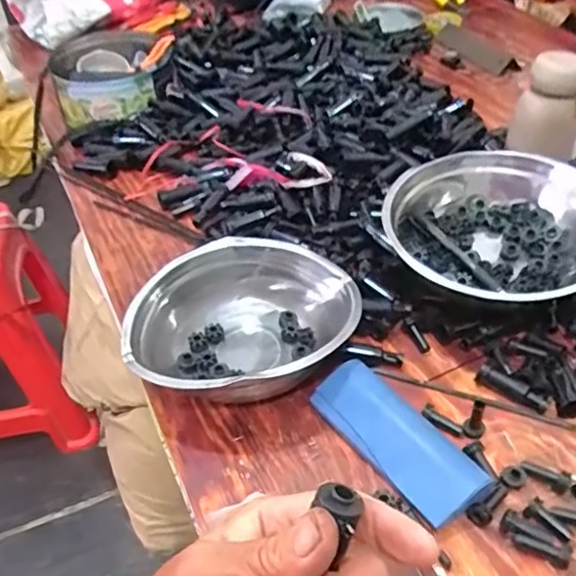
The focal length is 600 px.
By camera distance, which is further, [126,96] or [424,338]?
[126,96]

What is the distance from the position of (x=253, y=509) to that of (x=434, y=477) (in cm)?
24.2

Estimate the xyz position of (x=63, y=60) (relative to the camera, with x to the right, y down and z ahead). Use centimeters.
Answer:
(-37.3, -36.9, 106.7)

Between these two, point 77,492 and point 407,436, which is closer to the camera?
point 407,436

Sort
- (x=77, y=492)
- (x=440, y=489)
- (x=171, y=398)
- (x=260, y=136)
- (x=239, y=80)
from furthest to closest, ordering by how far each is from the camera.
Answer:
1. (x=77, y=492)
2. (x=239, y=80)
3. (x=260, y=136)
4. (x=171, y=398)
5. (x=440, y=489)

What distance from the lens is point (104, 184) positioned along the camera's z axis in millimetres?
839

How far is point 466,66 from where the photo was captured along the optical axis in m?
1.069

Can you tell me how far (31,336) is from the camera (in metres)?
1.235

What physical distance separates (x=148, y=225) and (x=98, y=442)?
0.824 m

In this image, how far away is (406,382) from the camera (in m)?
0.550

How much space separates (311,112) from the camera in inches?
35.94

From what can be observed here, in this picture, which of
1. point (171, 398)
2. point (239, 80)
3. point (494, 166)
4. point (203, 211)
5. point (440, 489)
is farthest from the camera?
point (239, 80)

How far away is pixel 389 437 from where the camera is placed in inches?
19.03

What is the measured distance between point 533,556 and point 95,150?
758mm

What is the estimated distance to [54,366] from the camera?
1.280 meters

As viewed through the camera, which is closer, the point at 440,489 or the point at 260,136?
the point at 440,489

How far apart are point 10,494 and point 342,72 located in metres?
1.120

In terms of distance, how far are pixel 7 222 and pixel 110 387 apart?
47.4 centimetres

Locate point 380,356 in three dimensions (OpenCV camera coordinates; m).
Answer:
(0.090, 0.067, 0.574)

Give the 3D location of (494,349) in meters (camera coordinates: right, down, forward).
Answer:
(0.199, 0.061, 0.574)

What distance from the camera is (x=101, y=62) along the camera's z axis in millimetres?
1033

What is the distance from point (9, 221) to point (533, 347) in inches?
43.65

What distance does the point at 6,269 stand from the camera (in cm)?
126.1
